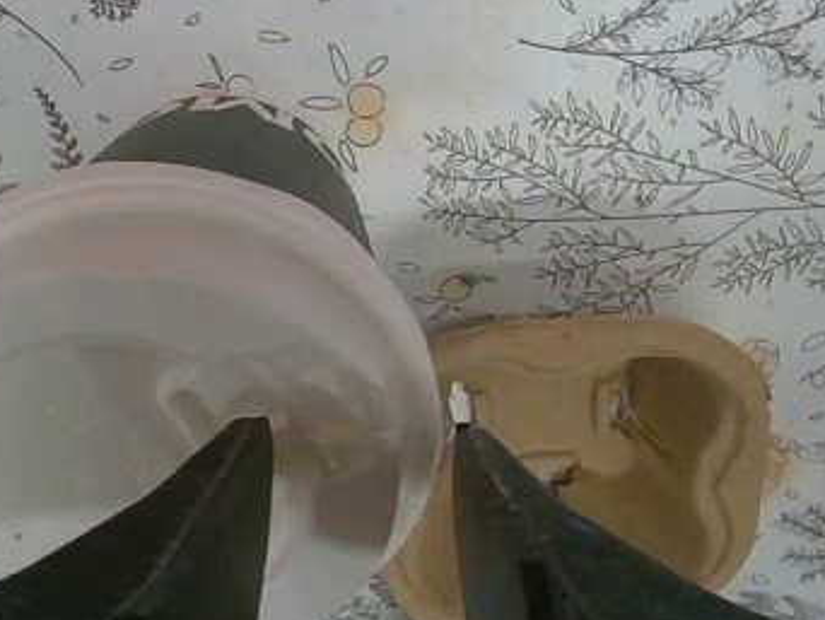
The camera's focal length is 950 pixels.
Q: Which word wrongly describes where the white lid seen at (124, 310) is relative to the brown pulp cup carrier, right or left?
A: right
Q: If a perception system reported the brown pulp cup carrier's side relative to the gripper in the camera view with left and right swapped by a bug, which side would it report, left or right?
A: left
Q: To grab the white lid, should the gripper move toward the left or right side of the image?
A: left
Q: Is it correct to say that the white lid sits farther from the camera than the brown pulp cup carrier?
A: no
